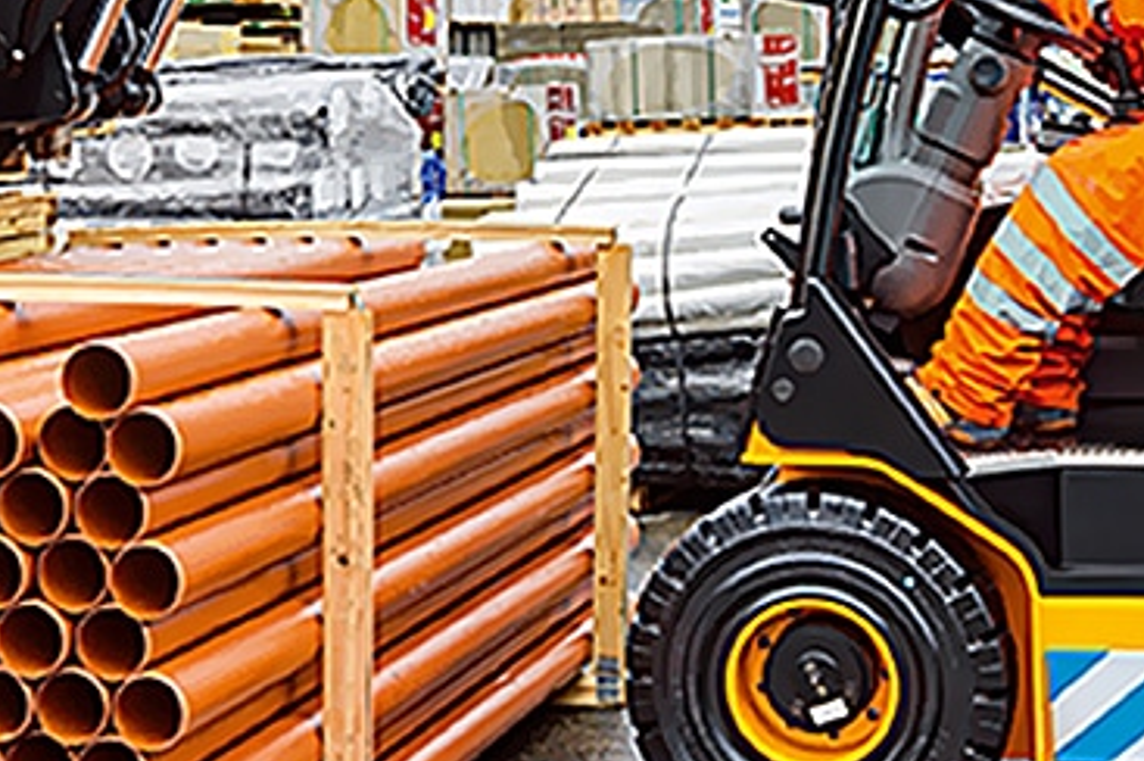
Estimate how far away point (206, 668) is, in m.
4.703
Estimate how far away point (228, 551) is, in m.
4.707
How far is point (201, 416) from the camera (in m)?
4.725
